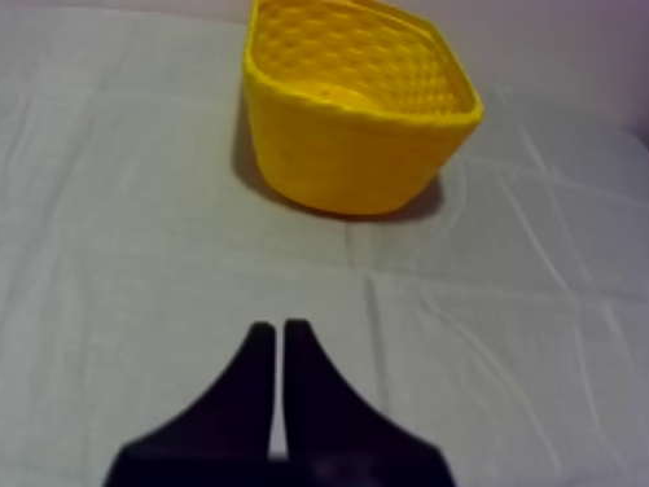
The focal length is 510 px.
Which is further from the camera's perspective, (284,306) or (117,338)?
(284,306)

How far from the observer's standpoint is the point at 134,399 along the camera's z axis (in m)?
0.251

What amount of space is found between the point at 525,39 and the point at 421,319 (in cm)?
48.0

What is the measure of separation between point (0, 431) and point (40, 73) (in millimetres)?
362

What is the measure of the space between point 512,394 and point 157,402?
9.05 inches

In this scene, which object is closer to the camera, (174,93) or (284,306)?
(284,306)

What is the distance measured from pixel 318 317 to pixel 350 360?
0.035 metres

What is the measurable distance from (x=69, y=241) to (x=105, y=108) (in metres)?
0.159

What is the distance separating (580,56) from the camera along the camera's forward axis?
0.631 m

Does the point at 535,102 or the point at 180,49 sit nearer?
the point at 180,49

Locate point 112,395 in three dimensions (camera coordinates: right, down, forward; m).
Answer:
(-0.115, 0.083, 0.248)

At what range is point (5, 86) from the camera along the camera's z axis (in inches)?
15.71

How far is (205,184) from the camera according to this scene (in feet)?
1.230

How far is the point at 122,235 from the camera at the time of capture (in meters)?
0.322

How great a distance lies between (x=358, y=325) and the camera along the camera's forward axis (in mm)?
326

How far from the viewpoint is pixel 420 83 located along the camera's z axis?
0.458m

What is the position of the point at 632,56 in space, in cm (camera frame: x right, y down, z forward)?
(47.5, -28.5, 62.8)

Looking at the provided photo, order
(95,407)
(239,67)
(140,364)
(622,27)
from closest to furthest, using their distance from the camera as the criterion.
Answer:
(95,407) → (140,364) → (239,67) → (622,27)

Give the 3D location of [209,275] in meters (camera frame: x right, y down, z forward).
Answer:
(-0.075, 0.021, 0.321)

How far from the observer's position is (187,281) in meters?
0.313

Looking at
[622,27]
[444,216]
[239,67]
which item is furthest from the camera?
[622,27]

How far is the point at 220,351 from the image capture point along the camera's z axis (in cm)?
28.7

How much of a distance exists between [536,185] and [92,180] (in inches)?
16.92
